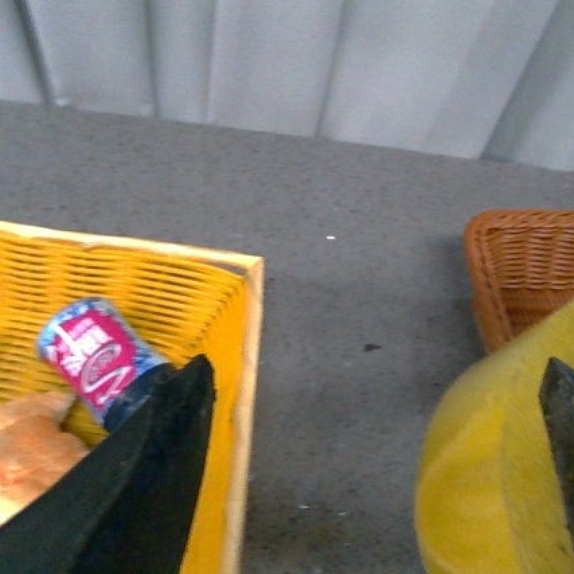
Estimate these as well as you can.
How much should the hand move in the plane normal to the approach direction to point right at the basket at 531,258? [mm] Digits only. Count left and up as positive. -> -154, -131
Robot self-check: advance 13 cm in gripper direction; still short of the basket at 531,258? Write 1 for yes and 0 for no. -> 1
